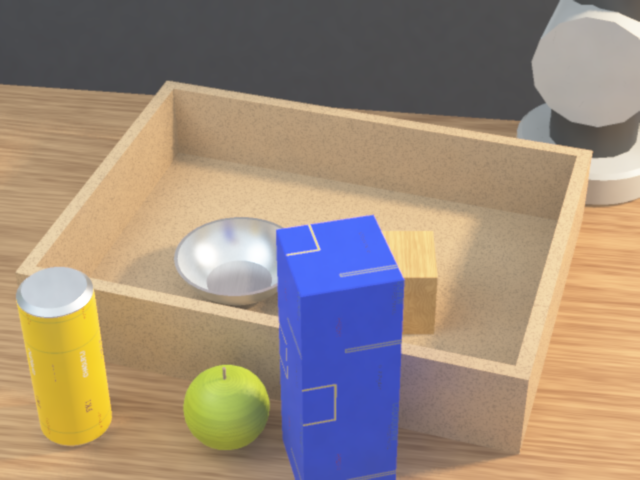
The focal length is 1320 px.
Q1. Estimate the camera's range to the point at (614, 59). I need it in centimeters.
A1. 112.3cm

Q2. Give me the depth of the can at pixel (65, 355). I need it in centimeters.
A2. 91.6cm

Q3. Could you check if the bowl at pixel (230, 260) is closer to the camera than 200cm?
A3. Yes

